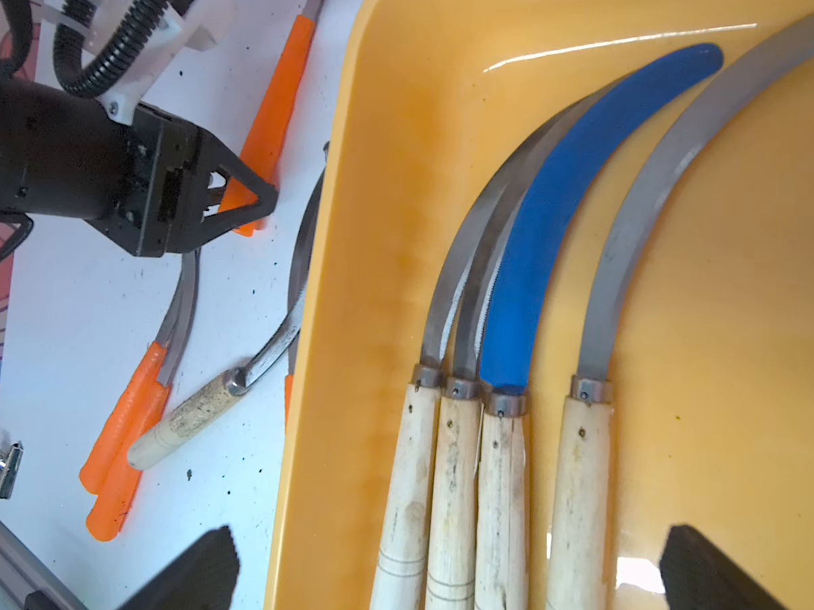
- Laying a cloth over one half of the frame, right or left, which half leaves the blue blade covered?
- Right.
- After a vertical cut through the gripper's center, which piece, right or left, should I keep to hold on to the blue blade?
- Right.
